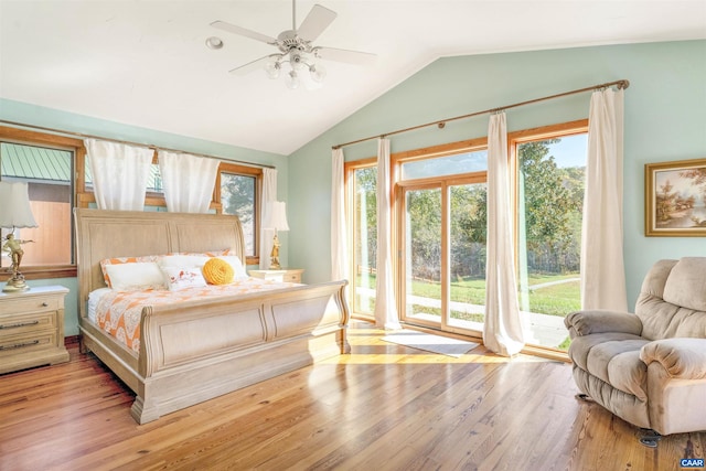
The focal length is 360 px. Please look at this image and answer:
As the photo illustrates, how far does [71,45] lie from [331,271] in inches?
154

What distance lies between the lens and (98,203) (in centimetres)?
411

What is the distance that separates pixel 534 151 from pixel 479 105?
821mm

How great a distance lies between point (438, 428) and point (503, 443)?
1.28ft

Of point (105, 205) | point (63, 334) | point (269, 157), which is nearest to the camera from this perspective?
point (63, 334)

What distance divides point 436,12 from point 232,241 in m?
3.68

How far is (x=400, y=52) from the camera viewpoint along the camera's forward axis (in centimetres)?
416

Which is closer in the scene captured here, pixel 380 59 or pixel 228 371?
pixel 228 371

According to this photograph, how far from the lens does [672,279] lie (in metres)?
2.71

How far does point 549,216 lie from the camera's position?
12.4 feet

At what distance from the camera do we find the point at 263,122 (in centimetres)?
510

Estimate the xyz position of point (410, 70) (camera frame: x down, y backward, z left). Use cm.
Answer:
(-210, -461, -74)

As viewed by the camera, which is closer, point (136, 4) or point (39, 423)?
point (39, 423)

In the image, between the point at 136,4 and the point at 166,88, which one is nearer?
the point at 136,4

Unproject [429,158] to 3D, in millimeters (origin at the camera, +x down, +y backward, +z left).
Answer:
(-996, -4680, -989)

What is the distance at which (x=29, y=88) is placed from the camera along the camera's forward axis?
3.58 meters

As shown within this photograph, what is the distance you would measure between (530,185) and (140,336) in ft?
12.6

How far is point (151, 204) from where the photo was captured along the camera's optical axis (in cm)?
465

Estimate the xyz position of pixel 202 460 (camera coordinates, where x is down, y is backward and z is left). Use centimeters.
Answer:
(125, -202, 84)

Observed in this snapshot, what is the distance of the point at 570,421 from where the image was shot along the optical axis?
7.91 ft

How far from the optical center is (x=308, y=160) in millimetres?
5980

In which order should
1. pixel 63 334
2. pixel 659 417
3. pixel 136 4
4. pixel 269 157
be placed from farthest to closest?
pixel 269 157, pixel 63 334, pixel 136 4, pixel 659 417

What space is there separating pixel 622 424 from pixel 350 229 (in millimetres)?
3833
